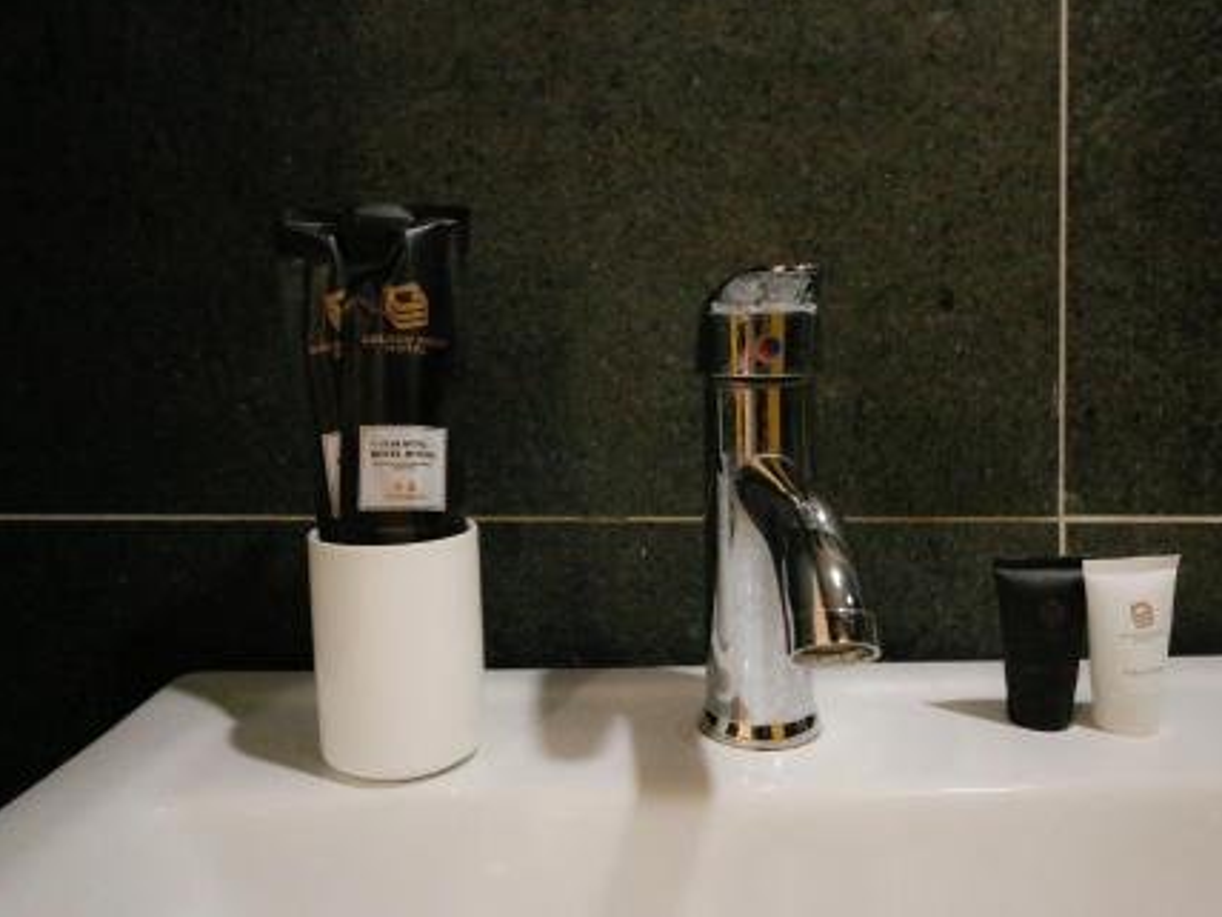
Question: narrower than 4 inches, the chrome faucet?
Answer: Yes

Question: Tell me the distance between the faucet base at [760, 732] and the black toiletry sachet at [384, 369]. Give it in inches.
Answer: 8.7 inches

Question: Tell which of the white ceramic cup and the chrome faucet is physically bigger.
Answer: The chrome faucet

Question: Would you say the white ceramic cup is wider than 2 inches?
Answer: Yes

Question: What is the longest dimension of the faucet base, in inches?
Answer: 2.1 inches

Question: How far does the white tube at [1129, 638] extend at its longest, in inches?
Answer: 2.9 inches

Question: Tell me if the black toiletry sachet at [384, 369] would slide into a 4 inches opening without touching the sides.
Answer: Yes

Question: Looking at the white tube at [1129, 638], how wide is it, in inches?
Answer: 1.3 inches

